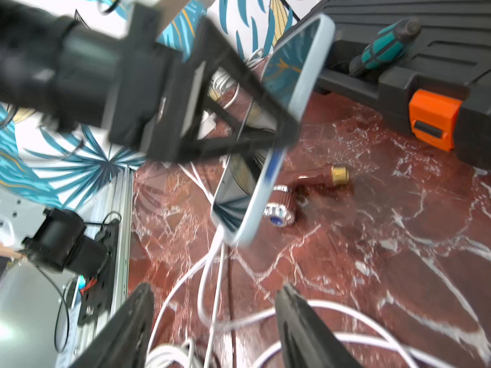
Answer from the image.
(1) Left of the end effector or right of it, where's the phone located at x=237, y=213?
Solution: Right, judging by the image.
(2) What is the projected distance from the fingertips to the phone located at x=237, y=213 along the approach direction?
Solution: Approximately 6 centimeters.
